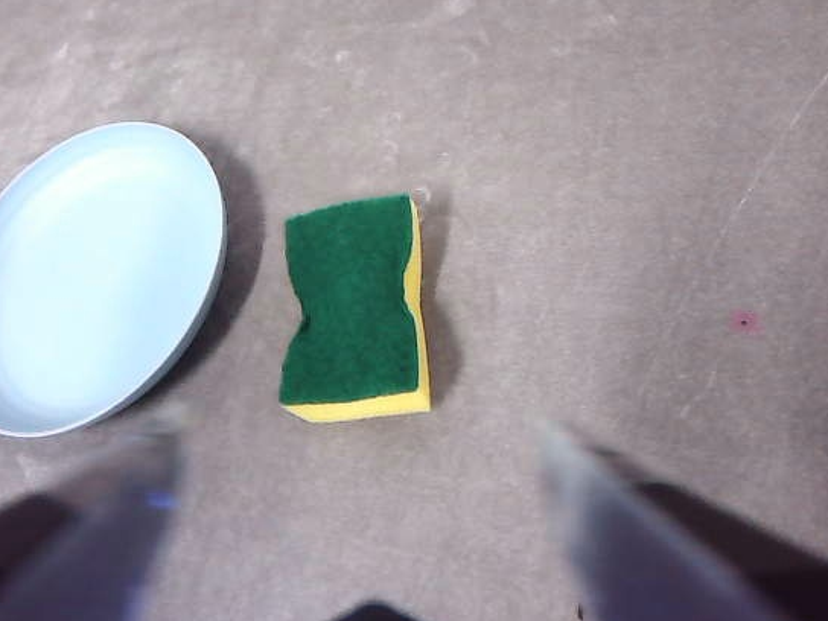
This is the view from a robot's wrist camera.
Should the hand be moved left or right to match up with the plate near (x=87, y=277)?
For the plate near (x=87, y=277), it's left.
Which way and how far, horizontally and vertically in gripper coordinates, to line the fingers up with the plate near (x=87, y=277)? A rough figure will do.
The gripper should go 17 centimetres left and 7 centimetres down.
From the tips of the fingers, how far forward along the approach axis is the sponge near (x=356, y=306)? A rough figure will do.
It's 17 centimetres.
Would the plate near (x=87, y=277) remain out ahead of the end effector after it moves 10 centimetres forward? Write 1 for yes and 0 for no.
1
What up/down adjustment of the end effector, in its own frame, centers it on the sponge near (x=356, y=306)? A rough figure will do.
Move the gripper 4 centimetres down.
